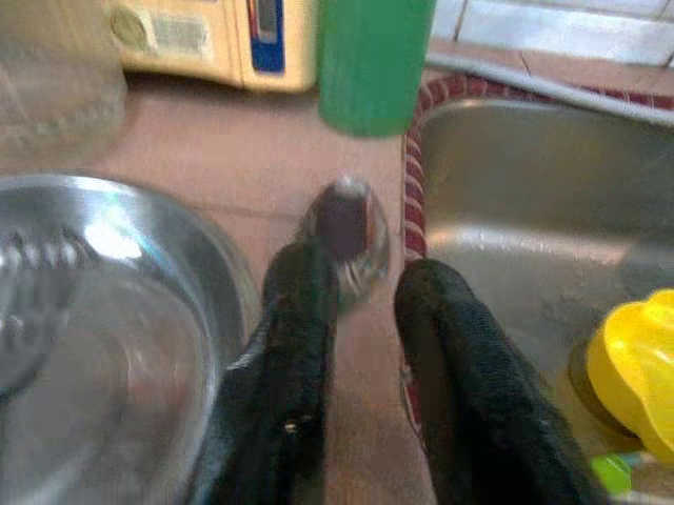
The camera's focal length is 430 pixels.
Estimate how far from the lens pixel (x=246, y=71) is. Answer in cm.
23.3 centimeters
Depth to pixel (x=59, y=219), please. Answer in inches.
6.2 inches
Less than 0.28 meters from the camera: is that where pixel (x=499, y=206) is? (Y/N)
N
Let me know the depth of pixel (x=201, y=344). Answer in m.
0.150 meters
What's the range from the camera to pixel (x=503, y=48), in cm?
37.0 centimeters
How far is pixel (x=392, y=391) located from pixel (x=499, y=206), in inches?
11.7 inches
